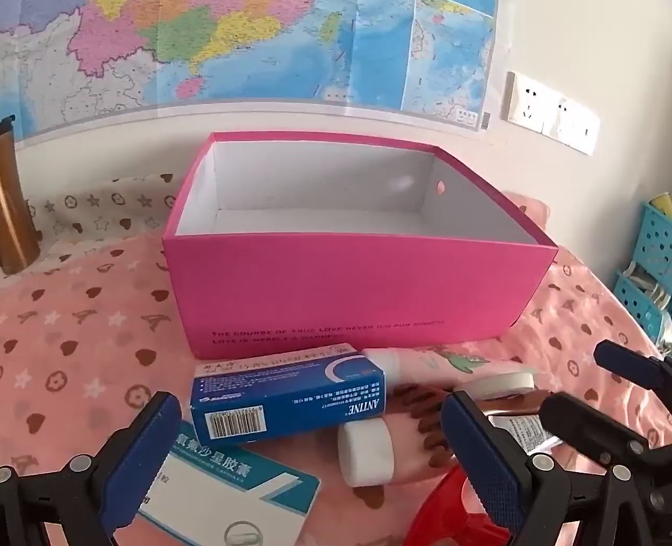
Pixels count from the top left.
point (x=518, y=262) observed depth = 9in
which farther point (x=437, y=259) vs point (x=136, y=193) = point (x=136, y=193)
3D dist point (x=437, y=259) to point (x=136, y=193) = 15in
direct distance point (x=459, y=44)–point (x=396, y=57) = 4in
nearer item, point (x=365, y=488) vs point (x=396, y=57) = point (x=365, y=488)
